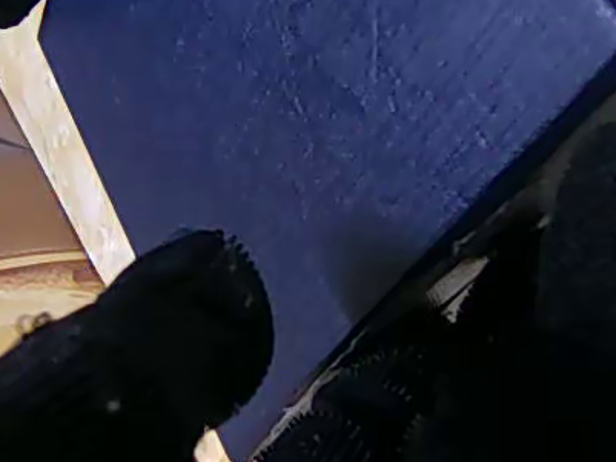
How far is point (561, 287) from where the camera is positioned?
105mm

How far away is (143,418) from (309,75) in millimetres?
77

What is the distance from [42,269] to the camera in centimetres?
50.4

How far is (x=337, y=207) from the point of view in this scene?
0.453 feet

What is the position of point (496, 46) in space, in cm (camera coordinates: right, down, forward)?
(2.5, -2.4, 11.0)

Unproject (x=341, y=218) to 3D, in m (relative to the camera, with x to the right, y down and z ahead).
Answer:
(0.005, -0.002, 0.137)

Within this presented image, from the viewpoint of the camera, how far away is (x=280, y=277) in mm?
152

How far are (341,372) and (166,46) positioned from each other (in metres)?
0.078

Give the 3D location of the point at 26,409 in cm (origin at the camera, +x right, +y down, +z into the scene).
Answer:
(-2.4, 1.5, 7.1)

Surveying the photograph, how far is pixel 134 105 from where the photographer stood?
7.40 inches

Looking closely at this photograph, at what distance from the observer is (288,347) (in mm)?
155

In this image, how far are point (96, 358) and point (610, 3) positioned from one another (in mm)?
71

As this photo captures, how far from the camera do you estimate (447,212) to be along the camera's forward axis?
0.392 ft

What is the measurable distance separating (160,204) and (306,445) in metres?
0.076

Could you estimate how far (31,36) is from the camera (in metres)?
0.510

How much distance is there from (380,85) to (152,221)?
79 millimetres

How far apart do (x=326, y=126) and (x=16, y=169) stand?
43.7cm

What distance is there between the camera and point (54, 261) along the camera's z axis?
1.675ft
